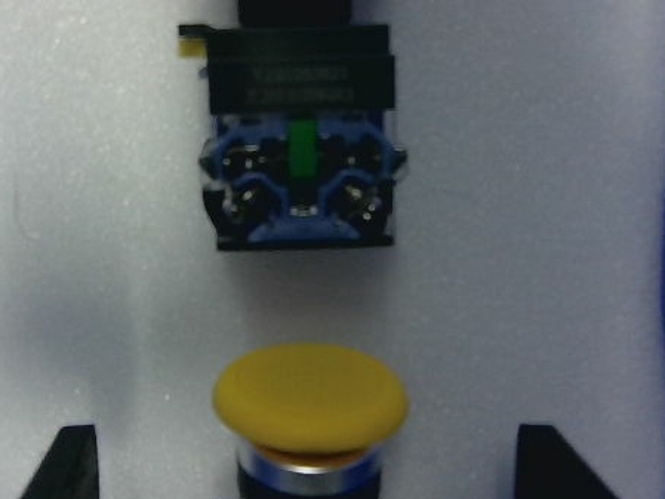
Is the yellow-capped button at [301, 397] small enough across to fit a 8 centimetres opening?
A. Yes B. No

A

